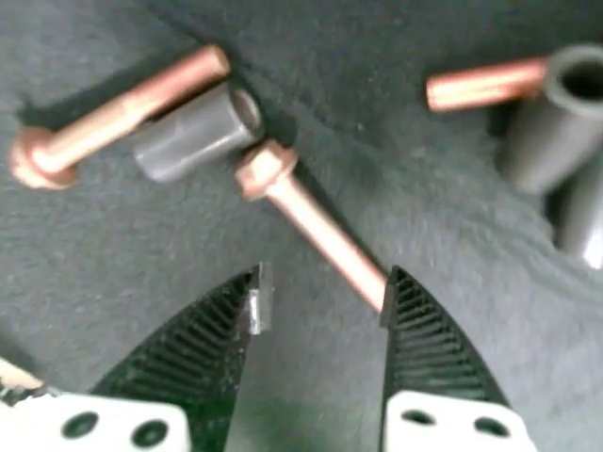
(1) Give me a length estimate for the grey sleeve.
Solution: 1.5in.
(2) So how far away from us is the copper bolt in this picture?
Solution: 5.2in.
(3) I'd like to know the width of the grey sleeve.
Solution: 0.7in.
